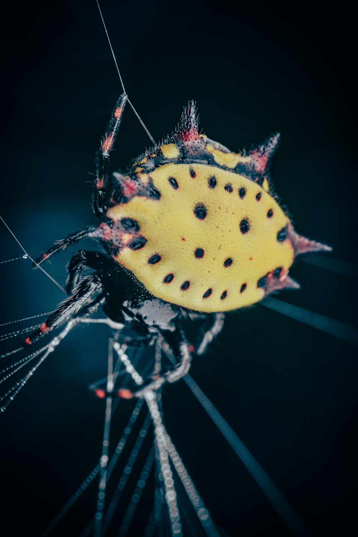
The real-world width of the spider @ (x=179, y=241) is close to 0.9 centimetres.
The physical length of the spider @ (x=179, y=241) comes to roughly 1.4 centimetres.
